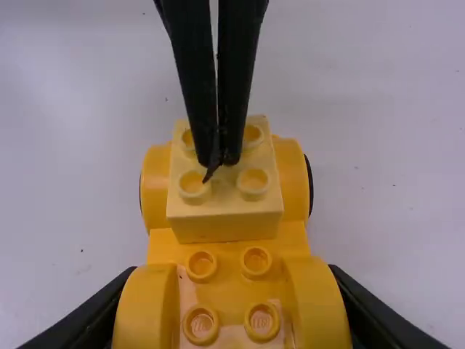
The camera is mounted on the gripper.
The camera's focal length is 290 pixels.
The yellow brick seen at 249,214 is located 0.031 metres from the end effector's fingertips.
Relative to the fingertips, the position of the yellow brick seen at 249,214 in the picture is higher.
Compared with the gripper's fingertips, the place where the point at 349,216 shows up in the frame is higher.
